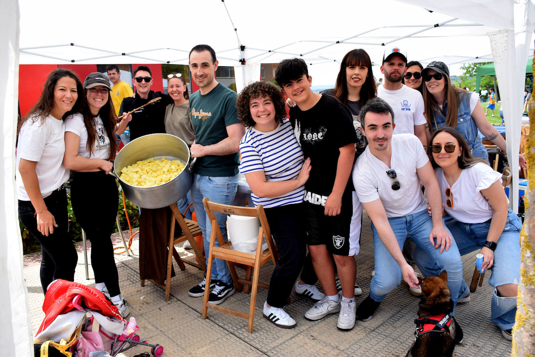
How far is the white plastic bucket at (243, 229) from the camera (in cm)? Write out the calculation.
Edges: (226, 225), (260, 225)
True size ≈ 26.0 cm
Size in pixels = 260 - 226 = 34 px
Focal length ≈ 360 px
Depth = focal length * true size / size in pixels = 360 * 26.0 / 34 = 275.3 cm
